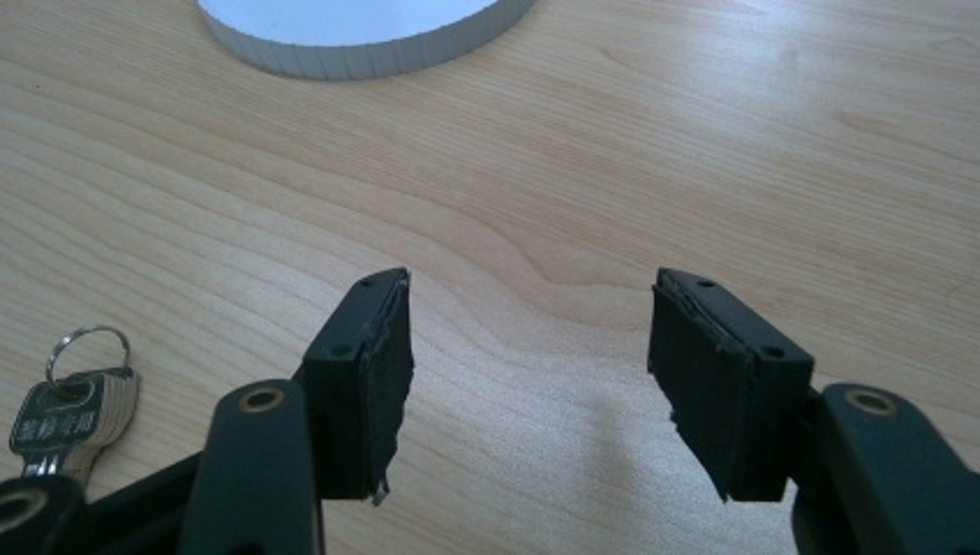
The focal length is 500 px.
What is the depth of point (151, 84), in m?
0.210
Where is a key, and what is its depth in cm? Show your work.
Location: (79, 408)
Edge pixels: (41, 384), (119, 434)
Size in the image = √((119 - 41)² + (434 - 384)²) = 93 px
Actual size ≈ 2.5 cm
Distance = focal length · actual size / size in the image = 500 · 2.5 / 93 = 13.4 cm
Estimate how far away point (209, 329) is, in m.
0.152
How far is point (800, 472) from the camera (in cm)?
6.8
